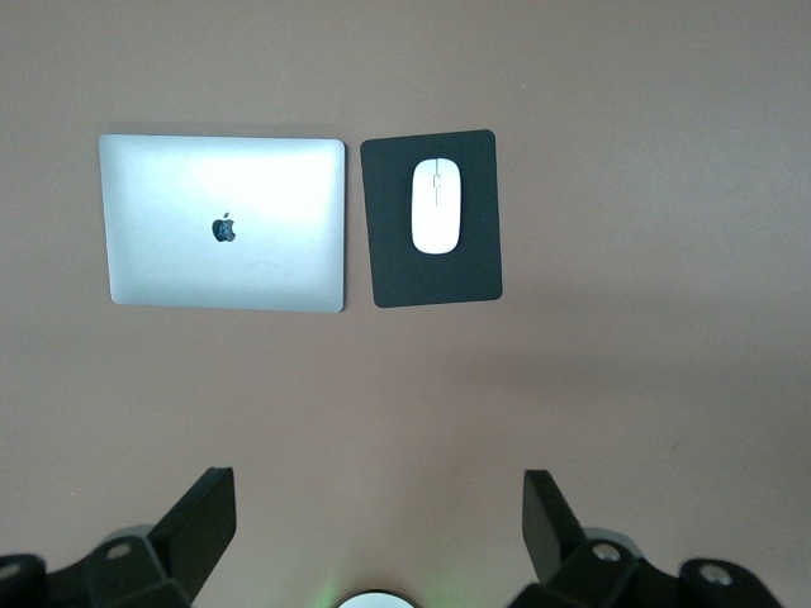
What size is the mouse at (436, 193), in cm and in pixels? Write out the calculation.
Actual size ~ 11.4 cm
Opposite edges: (436, 158), (436, 253)
Size in pixels = 253 - 158 = 95 px
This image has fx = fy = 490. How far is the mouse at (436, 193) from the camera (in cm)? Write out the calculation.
Depth = focal length * actual size / size in pixels = 490 * 11.4 / 95 = 58.8 cm
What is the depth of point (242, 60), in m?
0.585
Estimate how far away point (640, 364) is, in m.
0.638
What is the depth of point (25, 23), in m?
0.585
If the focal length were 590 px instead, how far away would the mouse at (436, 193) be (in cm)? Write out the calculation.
Depth = focal length * actual size / size in pixels = 590 * 11.4 / 95 = 70.8 cm
